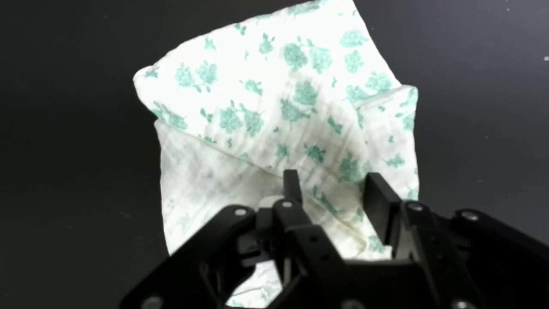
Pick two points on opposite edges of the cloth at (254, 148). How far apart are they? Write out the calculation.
True span ≈ 15.0 cm
Edges: (161, 167), (414, 116)
Apparent span = √((414 - 161)² + (167 - 116)²) = 258 px
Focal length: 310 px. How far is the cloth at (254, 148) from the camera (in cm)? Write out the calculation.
Distance from the camera = focal length · true span / apparent span = 310 · 15.0 / 258 = 18.0 cm
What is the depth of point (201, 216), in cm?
18.9
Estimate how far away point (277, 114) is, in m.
0.180
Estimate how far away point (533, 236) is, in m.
0.210
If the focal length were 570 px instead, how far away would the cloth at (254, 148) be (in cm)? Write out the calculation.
Distance from the camera = focal length · true span / apparent span = 570 · 15.0 / 258 = 33.1 cm
